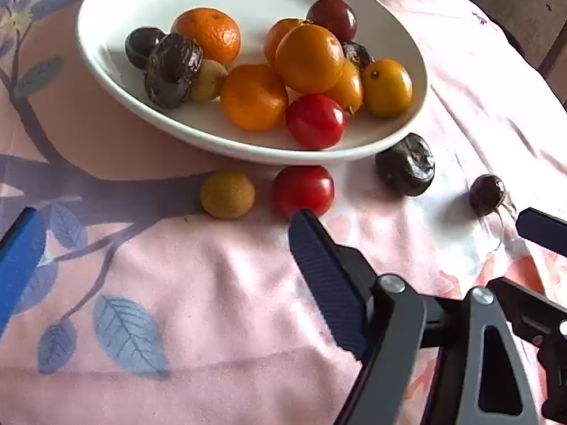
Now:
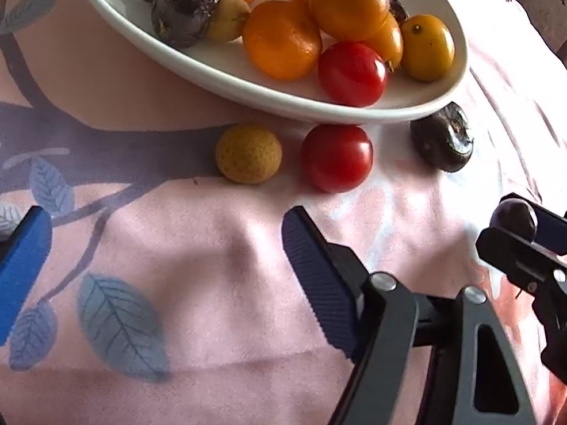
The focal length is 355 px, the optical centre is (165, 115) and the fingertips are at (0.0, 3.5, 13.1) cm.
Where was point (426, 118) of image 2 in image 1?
[386, 151]
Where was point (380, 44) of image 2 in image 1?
[340, 93]
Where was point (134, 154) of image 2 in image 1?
[135, 199]
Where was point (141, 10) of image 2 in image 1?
[135, 77]
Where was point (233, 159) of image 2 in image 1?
[214, 199]
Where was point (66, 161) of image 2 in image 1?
[80, 206]
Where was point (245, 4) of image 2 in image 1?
[223, 68]
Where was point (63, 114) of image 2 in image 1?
[75, 168]
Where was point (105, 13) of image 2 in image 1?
[104, 83]
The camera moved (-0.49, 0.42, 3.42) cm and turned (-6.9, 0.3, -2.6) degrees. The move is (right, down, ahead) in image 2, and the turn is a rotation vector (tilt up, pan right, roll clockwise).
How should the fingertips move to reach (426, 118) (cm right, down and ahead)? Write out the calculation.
Same point in image 1: (386, 151)
Lens distortion: too large to triangulate
Depth ≈ 14.3 cm
Right of the camera ≈ 13.2 cm
Down from the camera ≈ 0.1 cm
Offset = (right, down, depth) − fingertips = (13.2, 0.1, 14.3) − (0.0, 3.5, 13.1) = (13.2, -3.4, 1.2) cm
Between the fingers? no
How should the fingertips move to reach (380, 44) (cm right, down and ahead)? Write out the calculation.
Same point in image 1: (340, 93)
Lens distortion: too large to triangulate
Depth ≈ 14.6 cm
Right of the camera ≈ 10.4 cm
Down from the camera ≈ -3.4 cm
Offset = (right, down, depth) − fingertips = (10.4, -3.4, 14.6) − (0.0, 3.5, 13.1) = (10.4, -6.9, 1.5) cm
Between the fingers? no
